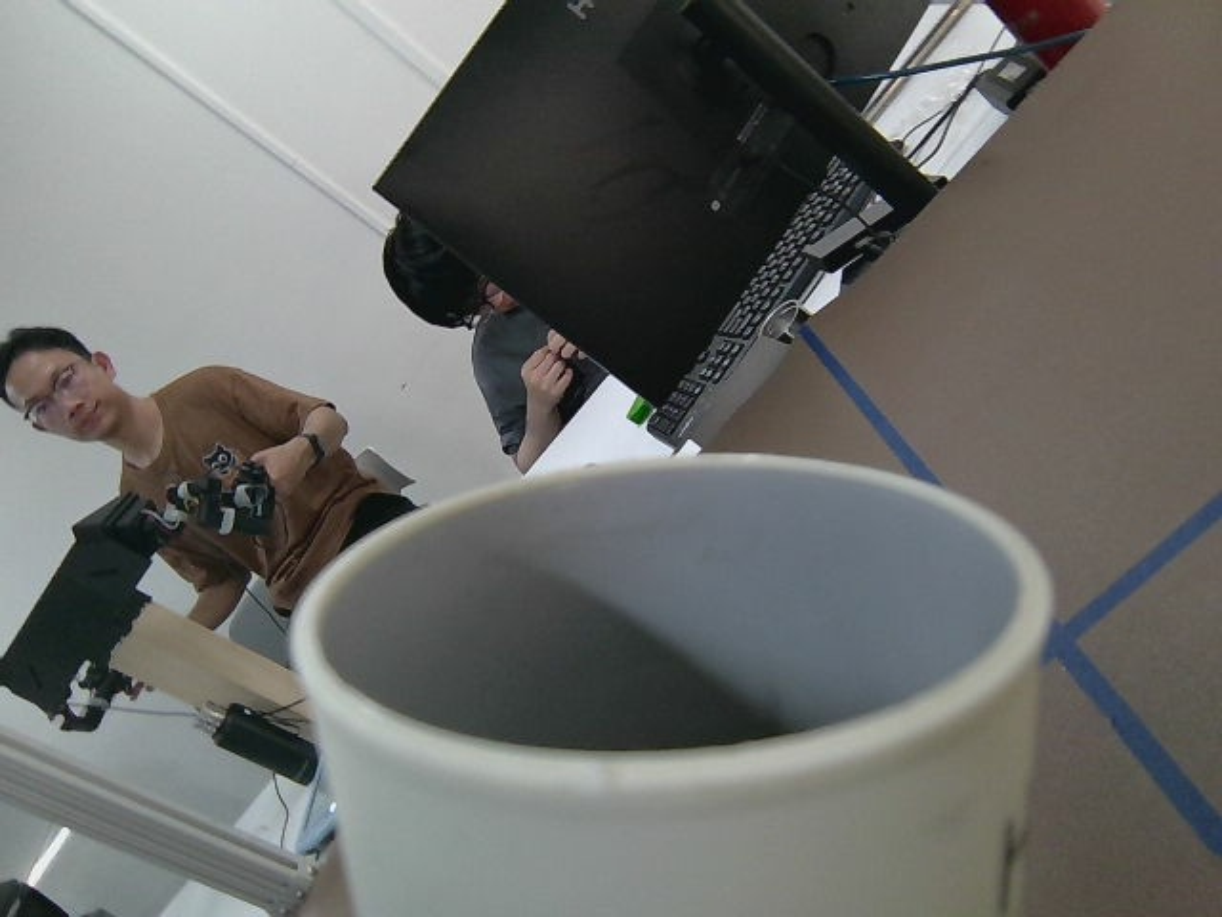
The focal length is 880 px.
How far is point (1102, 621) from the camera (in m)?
0.37
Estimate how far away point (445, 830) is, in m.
0.08
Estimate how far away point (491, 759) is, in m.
0.07
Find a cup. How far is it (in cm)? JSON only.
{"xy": [711, 686], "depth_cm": 14.6}
